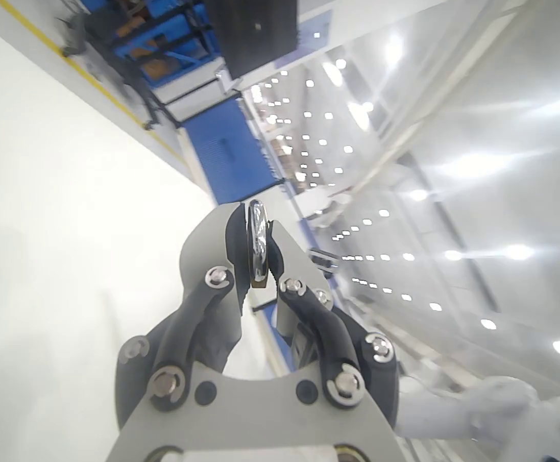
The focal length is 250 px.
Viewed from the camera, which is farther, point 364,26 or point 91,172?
point 364,26

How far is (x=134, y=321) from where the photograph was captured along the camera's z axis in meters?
0.28

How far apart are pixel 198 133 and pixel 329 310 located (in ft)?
13.16

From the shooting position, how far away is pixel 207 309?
80 millimetres

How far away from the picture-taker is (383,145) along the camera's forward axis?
16.790ft

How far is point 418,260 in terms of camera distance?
5.83 m

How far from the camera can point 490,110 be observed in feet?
11.27

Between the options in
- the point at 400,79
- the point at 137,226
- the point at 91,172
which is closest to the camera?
the point at 91,172

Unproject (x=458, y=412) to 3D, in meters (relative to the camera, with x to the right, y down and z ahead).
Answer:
(0.380, 0.386, 0.513)

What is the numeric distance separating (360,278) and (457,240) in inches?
135.99

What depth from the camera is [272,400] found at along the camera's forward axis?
63 millimetres

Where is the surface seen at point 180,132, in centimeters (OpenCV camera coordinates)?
(-154.4, -152.4, 364.1)

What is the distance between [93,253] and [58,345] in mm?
106

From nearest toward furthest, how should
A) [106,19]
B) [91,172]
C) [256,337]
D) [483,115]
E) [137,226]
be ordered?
[91,172] → [137,226] → [256,337] → [106,19] → [483,115]

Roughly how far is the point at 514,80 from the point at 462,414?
4353 mm

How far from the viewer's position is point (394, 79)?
4327 mm

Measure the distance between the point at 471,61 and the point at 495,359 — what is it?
17.387 feet

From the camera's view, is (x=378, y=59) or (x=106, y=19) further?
(x=378, y=59)

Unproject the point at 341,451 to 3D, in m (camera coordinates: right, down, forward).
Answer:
(0.014, 0.051, 0.055)

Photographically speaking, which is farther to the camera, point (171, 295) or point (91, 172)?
point (171, 295)

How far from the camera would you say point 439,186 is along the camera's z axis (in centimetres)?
467.2

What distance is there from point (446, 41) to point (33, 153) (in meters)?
4.82

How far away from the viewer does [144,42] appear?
215.5cm
